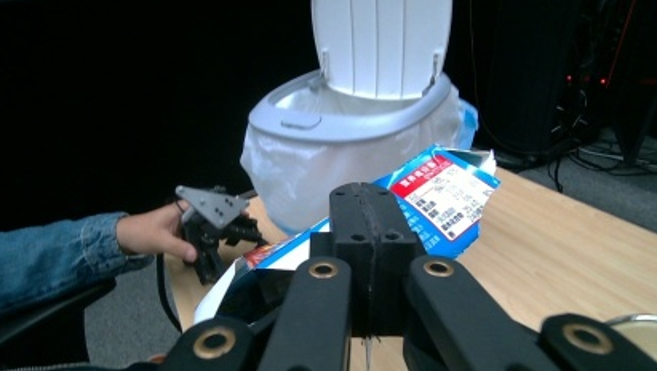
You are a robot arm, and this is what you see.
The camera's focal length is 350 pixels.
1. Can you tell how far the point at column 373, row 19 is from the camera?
Approximately 39 cm
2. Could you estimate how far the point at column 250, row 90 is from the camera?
Approximately 137 cm
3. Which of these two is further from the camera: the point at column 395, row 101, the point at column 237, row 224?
The point at column 237, row 224
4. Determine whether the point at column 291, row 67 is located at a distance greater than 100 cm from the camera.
Yes
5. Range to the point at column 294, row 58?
Approximately 140 cm
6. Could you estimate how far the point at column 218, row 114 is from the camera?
Approximately 135 cm
